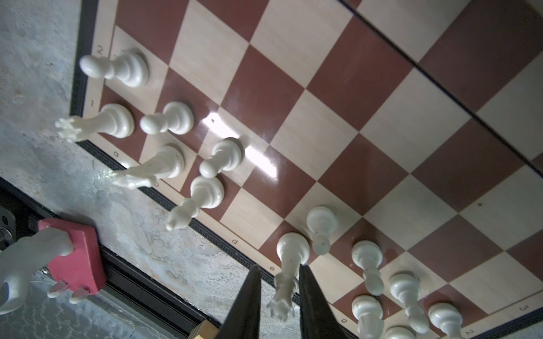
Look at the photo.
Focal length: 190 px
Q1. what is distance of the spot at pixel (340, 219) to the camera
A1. 4.2 in

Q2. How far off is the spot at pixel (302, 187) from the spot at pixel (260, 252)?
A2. 2.1 in

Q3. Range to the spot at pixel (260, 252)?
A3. 5.0 in

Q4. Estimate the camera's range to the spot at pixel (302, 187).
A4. 4.1 in

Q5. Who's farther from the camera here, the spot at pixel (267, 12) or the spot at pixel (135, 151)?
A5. the spot at pixel (135, 151)

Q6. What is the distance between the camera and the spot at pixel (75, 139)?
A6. 3.5 in

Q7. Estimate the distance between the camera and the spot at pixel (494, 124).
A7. 3.1 in

